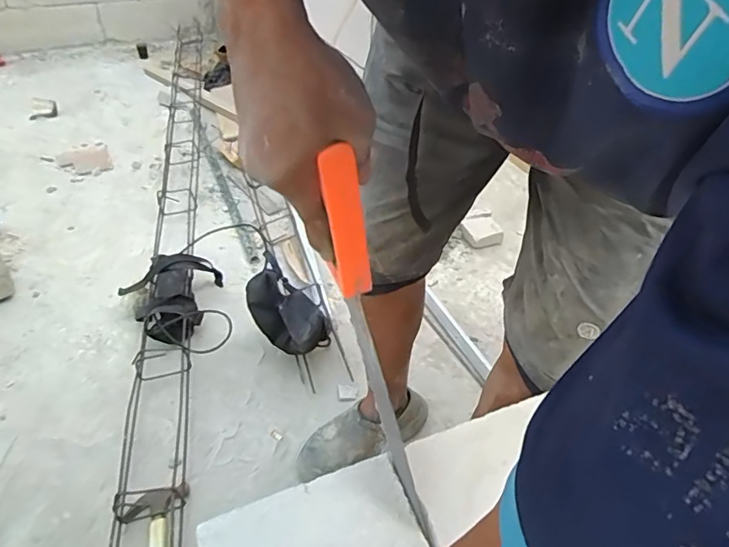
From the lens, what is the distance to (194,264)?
4.247 feet

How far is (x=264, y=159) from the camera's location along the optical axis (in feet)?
0.930

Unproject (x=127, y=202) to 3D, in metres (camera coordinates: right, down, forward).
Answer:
(-0.807, -0.242, 1.683)

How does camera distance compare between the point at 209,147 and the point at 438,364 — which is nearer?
the point at 438,364

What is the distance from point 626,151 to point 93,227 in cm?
167.6

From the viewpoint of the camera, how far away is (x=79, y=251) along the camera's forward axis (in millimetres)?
1478

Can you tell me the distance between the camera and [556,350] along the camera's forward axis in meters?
0.515

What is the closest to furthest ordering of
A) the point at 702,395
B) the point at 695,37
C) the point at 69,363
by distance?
the point at 702,395, the point at 695,37, the point at 69,363

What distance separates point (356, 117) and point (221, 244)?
1.291 m

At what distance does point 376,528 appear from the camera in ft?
1.332

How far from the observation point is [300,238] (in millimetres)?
1477

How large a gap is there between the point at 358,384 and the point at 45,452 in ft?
2.161

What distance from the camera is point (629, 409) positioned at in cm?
11.2

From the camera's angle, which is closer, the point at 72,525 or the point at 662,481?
the point at 662,481

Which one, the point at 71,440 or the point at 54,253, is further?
the point at 54,253

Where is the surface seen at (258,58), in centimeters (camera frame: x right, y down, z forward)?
(-5.7, -11.6, 26.6)

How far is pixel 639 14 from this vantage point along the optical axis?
146 mm

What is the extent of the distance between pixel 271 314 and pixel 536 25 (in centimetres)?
96.7

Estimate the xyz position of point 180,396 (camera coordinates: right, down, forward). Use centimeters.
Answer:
(-40.1, 26.6, 107.6)

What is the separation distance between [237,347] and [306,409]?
0.779 feet

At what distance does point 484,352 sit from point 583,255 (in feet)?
2.529

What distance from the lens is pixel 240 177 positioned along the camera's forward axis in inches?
69.30

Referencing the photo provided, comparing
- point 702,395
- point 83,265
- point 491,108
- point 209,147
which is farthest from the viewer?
point 209,147
